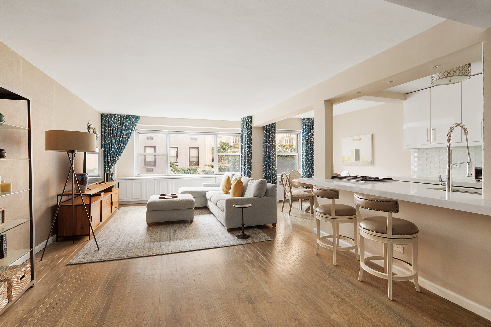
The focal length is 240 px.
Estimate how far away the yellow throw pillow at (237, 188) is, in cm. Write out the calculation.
Endpoints: (236, 177), (235, 197)
True size: about 37.4 cm
Size in pixels = sqrt((236 - 235)^2 + (197 - 177)^2) = 20 px
Distance from the camera = focal length * true size / size in pixels = 240 * 37.4 / 20 = 448.8 cm
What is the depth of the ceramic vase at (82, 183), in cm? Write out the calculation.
Endpoints: (81, 172), (83, 192)
True size: about 33.5 cm
Size in pixels = sqrt((83 - 81)^2 + (192 - 172)^2) = 20 px
Distance from the camera = focal length * true size / size in pixels = 240 * 33.5 / 20 = 402.0 cm
